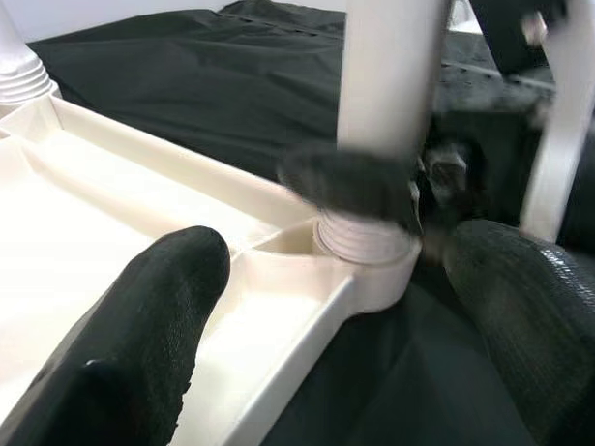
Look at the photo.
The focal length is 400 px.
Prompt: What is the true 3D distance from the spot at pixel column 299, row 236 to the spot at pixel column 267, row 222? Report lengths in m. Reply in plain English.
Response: The spot at pixel column 299, row 236 and the spot at pixel column 267, row 222 are 0.029 m apart.

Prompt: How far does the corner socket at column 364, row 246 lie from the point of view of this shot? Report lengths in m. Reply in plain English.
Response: The camera sees the corner socket at column 364, row 246 at a depth of 0.166 m.

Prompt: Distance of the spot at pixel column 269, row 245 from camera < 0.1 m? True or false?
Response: False.

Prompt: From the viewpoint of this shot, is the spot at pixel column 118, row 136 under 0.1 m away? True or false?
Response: False.

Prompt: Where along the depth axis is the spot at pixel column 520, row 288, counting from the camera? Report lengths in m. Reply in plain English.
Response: The spot at pixel column 520, row 288 is at a depth of 0.070 m.

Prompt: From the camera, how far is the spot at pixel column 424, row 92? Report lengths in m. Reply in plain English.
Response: Looking through the camera, the spot at pixel column 424, row 92 is about 0.138 m away.

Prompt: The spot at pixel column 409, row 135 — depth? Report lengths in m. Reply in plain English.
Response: The distance from the camera to the spot at pixel column 409, row 135 is 0.146 m.

